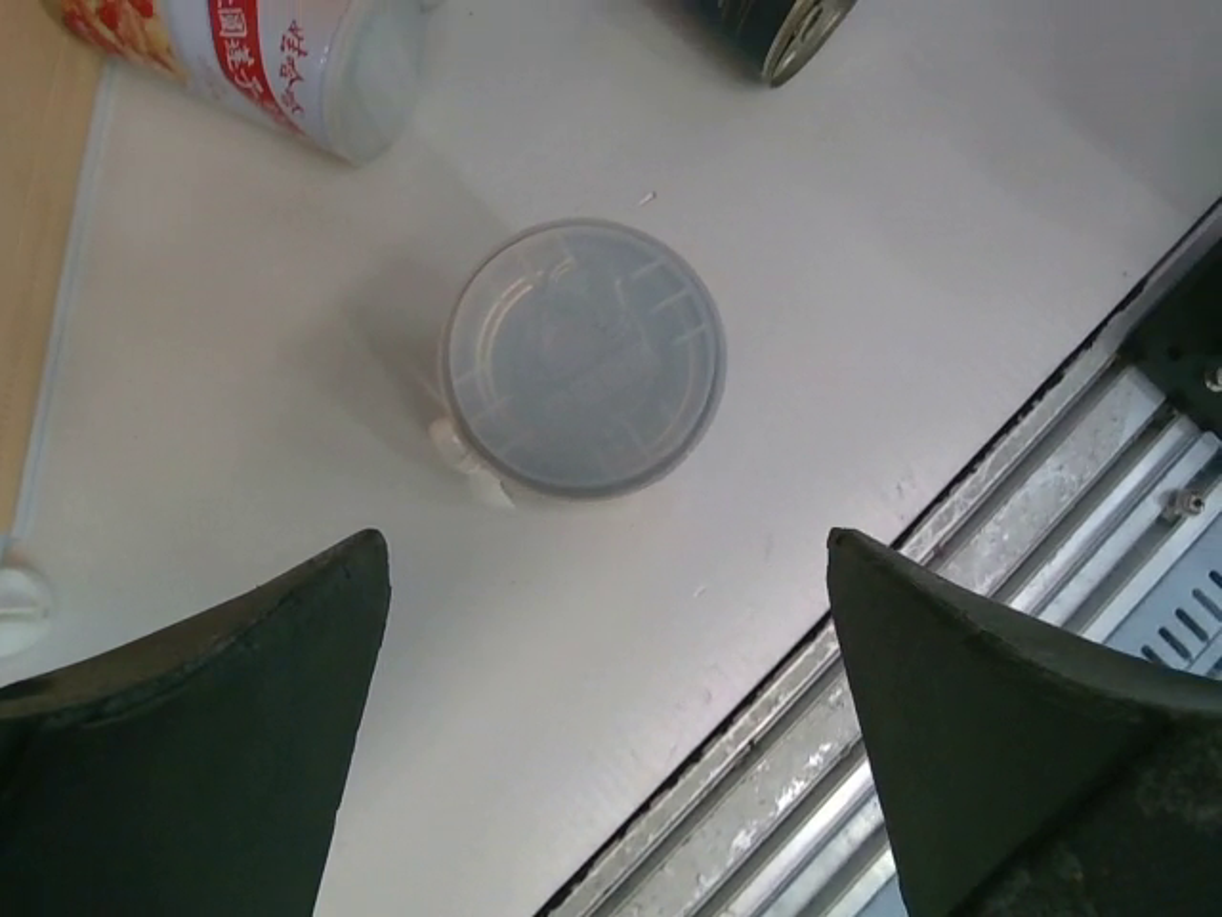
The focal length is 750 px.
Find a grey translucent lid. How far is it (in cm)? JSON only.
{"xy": [583, 348], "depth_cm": 16.9}
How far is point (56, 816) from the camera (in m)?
0.062
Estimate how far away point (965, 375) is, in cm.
31.8
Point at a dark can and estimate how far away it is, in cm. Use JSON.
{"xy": [778, 33], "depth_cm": 27.6}
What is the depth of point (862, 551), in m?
0.131
